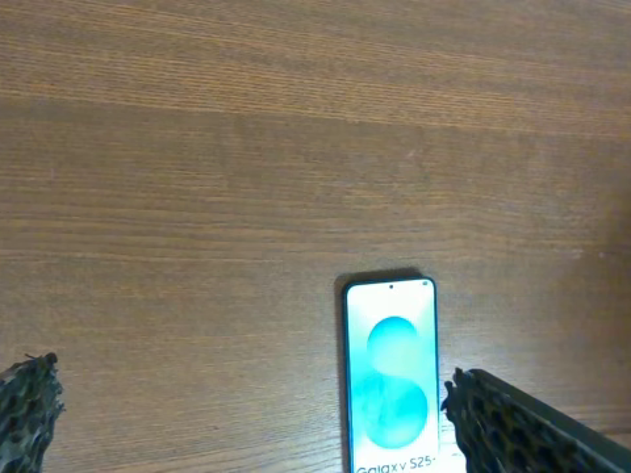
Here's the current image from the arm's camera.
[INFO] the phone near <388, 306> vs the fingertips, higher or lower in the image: Higher.
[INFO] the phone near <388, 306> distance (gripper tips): 25 centimeters.
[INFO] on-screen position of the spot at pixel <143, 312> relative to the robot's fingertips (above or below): Above.
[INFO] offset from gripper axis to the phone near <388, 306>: 10 centimeters right, 12 centimeters down.
